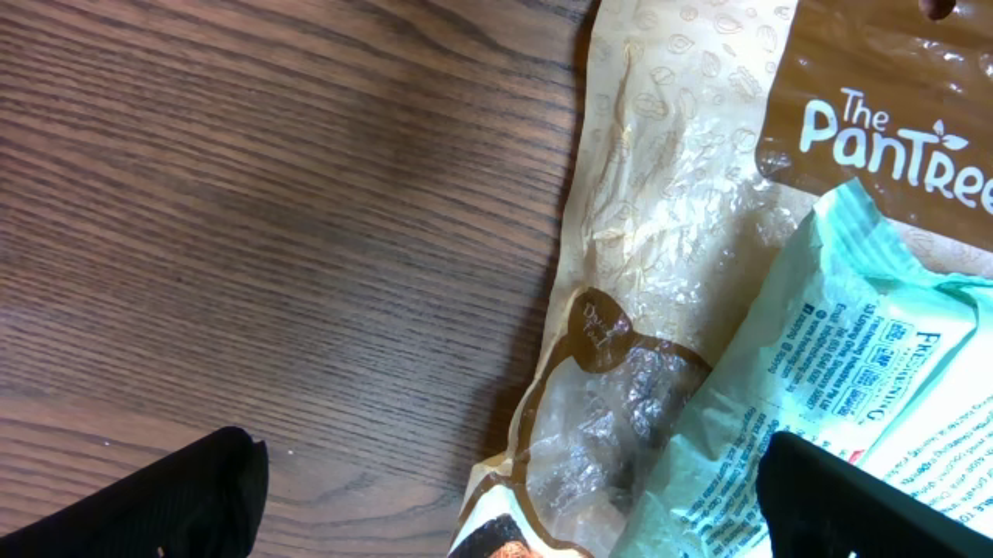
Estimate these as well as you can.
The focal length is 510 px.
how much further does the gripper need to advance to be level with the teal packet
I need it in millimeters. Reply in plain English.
Counting only the direction the gripper points, the teal packet is ahead of the jaw tips by 7 mm.
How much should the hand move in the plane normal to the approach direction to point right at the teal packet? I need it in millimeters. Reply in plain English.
You point straight at the teal packet after moving 67 mm right and 16 mm up.
